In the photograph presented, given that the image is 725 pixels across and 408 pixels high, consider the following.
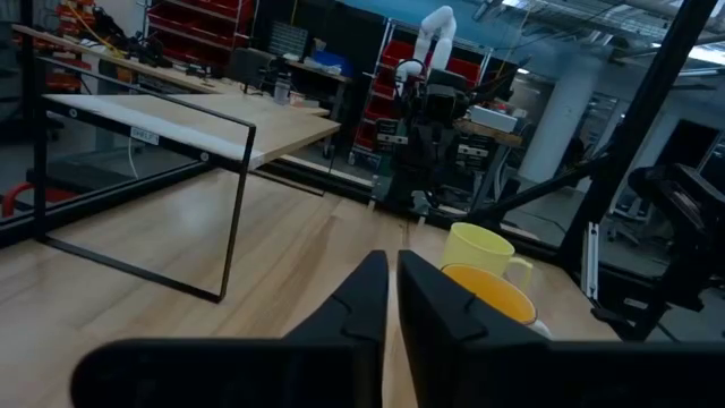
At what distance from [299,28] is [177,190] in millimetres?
3858

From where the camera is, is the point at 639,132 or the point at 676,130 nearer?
the point at 639,132

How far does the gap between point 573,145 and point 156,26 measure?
15.843 feet

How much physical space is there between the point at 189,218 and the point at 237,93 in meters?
1.884

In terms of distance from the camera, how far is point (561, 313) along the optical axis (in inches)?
21.87

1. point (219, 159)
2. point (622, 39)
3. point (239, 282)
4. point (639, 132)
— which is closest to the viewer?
point (219, 159)

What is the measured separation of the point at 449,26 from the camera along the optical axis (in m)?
2.334

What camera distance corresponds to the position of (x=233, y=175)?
69.8 cm

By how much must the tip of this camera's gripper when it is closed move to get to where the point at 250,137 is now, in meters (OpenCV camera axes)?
(-0.107, -0.079, 0.203)

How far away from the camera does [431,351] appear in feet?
0.254

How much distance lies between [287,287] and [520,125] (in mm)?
2420

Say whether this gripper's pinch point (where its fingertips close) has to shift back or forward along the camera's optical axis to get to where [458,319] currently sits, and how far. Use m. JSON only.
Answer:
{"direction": "back", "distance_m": 0.044}

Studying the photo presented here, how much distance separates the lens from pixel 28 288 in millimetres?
307

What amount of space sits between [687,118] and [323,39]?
4.048m

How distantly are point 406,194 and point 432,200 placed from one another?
0.064 metres

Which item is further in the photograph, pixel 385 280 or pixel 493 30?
pixel 493 30

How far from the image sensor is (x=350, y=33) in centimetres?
391.6

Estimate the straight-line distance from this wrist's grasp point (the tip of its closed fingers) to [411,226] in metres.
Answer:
0.620

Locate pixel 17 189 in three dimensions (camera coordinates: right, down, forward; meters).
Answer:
(-1.434, -0.074, 1.500)

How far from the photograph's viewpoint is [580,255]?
72.6cm

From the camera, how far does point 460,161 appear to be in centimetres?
58.4

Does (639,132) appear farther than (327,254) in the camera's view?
Yes

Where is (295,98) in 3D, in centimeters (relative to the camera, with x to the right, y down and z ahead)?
(-44.9, -70.6, 235.9)

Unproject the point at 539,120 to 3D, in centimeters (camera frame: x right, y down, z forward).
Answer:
(207.2, -103.2, 432.4)

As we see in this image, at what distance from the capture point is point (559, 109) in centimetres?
422.6

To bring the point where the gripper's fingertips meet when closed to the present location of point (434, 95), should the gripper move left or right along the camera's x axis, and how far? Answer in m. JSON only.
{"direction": "right", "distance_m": 0.097}

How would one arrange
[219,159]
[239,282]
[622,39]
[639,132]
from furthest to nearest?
[622,39]
[639,132]
[239,282]
[219,159]
